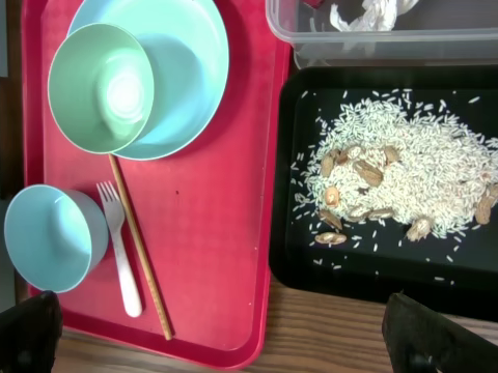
Query: Estimate depth: the chopstick.
[A] 14.8 inches [B] 7.5 inches
Result: A
Query: Would a 6 inches advance of the TCP along its approach vector fall short of the plate near x=177, y=27?
[A] Yes [B] No
Result: A
Query: what in-plane offset gets the end effector aligned with the chopstick in the wrist cam view
[A] 2.5 inches left, 9.2 inches down [B] 2.5 inches right, 9.2 inches down [C] 2.5 inches right, 9.2 inches up [D] 2.5 inches left, 9.2 inches up
Result: A
Query: The plate near x=177, y=27, relative to the gripper: left side or right side?
[A] right [B] left
Result: B
